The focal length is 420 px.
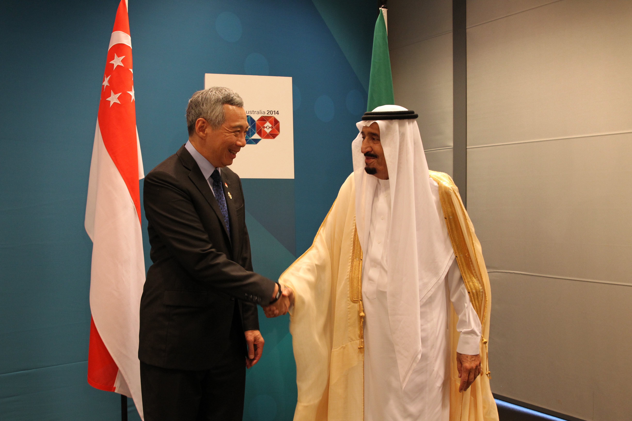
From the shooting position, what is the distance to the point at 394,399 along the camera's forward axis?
1800mm

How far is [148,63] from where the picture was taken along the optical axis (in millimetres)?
2727

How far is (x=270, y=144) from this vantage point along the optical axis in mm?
3045

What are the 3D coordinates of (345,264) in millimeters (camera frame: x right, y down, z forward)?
(135, 251, 1950)

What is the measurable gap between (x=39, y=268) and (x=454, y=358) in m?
2.36

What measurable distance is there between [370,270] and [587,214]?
1784 millimetres

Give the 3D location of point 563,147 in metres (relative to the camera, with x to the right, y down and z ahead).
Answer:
(1.68, -0.43, 2.86)

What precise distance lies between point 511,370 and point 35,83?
12.3ft

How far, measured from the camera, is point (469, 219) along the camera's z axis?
6.42ft

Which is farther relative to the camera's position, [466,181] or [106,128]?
[466,181]

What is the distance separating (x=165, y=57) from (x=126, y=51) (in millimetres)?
472

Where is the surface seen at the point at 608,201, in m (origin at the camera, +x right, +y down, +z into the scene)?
(1.86, -0.06, 2.69)

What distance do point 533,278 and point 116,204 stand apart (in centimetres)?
279

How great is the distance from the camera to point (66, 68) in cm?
254

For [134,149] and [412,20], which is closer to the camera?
[134,149]

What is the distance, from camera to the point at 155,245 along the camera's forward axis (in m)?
1.83

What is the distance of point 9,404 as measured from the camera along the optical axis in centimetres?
244

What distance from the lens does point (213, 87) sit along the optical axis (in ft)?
7.39

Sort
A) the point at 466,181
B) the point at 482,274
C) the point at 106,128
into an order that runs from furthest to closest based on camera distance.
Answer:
1. the point at 466,181
2. the point at 106,128
3. the point at 482,274

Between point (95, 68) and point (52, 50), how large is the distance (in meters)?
0.24

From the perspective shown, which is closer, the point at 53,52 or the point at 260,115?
the point at 53,52

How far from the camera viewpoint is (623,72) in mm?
2615

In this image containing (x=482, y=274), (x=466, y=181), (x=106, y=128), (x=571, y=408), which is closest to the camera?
(x=482, y=274)
